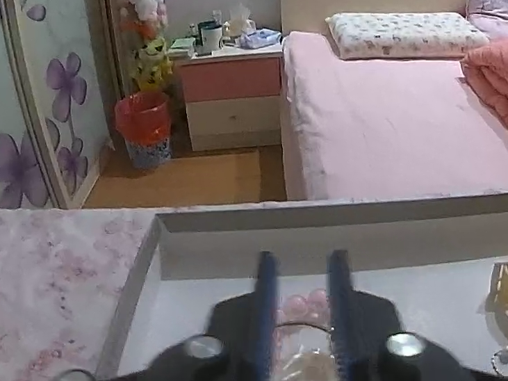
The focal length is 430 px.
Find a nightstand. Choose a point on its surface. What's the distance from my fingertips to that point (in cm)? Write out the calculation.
Where the fingertips would meet: at (301, 272), depth ~ 13.1 cm
Nightstand: at (232, 88), depth ~ 182.6 cm
Forward = object depth - fingertip depth = 182.6 - 13.1 = 169.5 cm
Right of the fingertips ~ -30.3 cm
Down from the fingertips ~ -34.9 cm
Total distance = sqrt(forward**2 + right**2 + down**2) = sqrt(169.5**2 + (-30.3)**2 + (-34.9)**2) = 175.7 cm
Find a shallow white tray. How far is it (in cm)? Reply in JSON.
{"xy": [425, 254], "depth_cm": 26.0}
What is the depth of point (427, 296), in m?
0.233
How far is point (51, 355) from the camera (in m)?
0.193
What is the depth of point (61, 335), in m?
0.207
